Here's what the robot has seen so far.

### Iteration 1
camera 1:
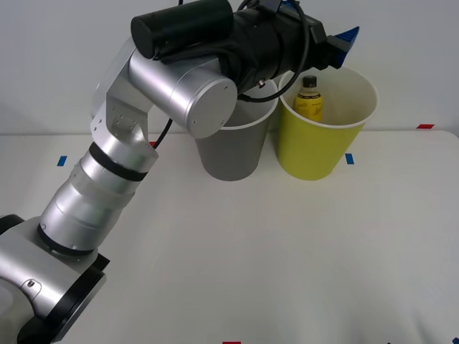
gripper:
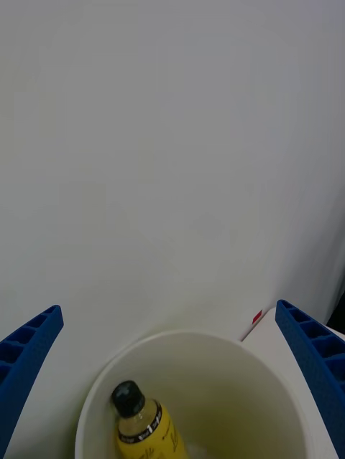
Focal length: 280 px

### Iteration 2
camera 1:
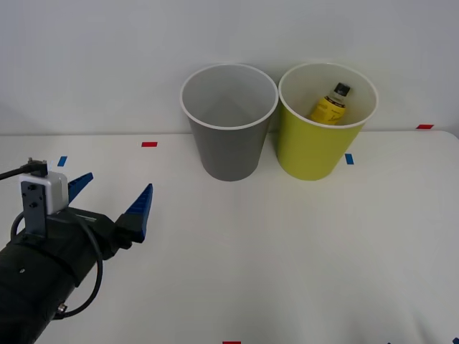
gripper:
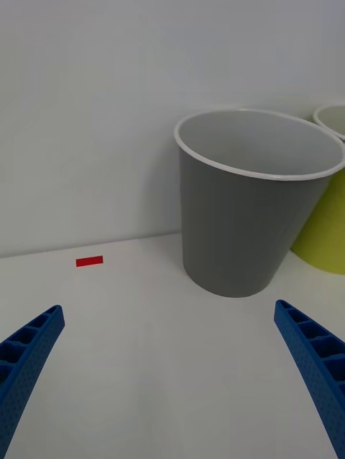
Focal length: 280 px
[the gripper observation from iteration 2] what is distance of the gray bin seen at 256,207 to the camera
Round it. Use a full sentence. Along the camera's viewing axis, the gray bin seen at 256,207 is 32 centimeters out.
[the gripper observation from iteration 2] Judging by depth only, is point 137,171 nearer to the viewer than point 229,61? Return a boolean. False
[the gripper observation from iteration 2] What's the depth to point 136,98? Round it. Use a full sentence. The range from the camera to point 136,98 is 39 centimeters.
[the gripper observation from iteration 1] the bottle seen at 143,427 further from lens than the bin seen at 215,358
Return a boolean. False
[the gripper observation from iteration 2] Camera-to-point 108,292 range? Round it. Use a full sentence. The z-distance from the camera to point 108,292 is 45 centimeters.
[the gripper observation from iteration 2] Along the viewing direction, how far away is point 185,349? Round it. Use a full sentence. The range from the camera to point 185,349 is 38 centimeters.
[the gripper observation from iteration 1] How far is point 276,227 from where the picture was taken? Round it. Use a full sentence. The z-distance from the camera to point 276,227 is 53 centimeters.
